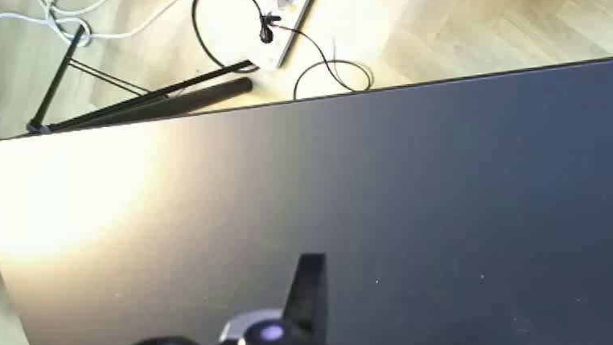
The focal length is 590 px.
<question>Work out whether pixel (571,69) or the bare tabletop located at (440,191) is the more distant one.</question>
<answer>The bare tabletop located at (440,191)</answer>
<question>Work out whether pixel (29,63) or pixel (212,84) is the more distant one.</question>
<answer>Pixel (29,63)</answer>
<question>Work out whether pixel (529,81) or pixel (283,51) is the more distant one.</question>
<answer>Pixel (283,51)</answer>
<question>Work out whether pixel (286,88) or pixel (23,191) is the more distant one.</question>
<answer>Pixel (286,88)</answer>
